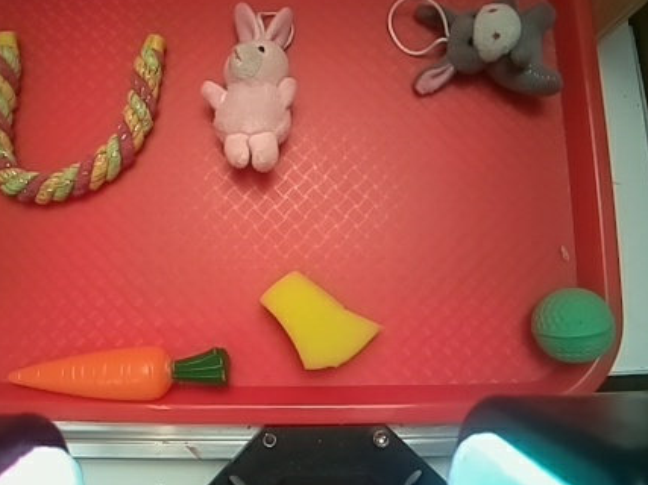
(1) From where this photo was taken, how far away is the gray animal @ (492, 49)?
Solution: About 28.2 cm
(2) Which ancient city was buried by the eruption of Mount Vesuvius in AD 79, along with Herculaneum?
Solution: Pompeii
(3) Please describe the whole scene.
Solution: A red tray with a textured surface holds a toy carrot, a yellow piece that looks like foam, a green ball, a twisted multicolored rope-like item, and two small plush animals, one pink and one gray. The tips of a gripper show along the bottom edge of the picture.
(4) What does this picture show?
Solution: It shows a red tray with a few toys and other small colorful items spread out on it, seen from above.
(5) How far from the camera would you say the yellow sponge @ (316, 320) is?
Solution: About 26.0 cm
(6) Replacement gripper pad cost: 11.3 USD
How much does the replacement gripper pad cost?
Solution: The replacement gripper pad costs 11.3 USD.
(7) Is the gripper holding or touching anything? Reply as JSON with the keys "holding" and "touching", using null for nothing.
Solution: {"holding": null, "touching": null}
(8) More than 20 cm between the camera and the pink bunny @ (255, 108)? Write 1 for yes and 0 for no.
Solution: 1
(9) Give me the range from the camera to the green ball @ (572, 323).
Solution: About 26.8 cm
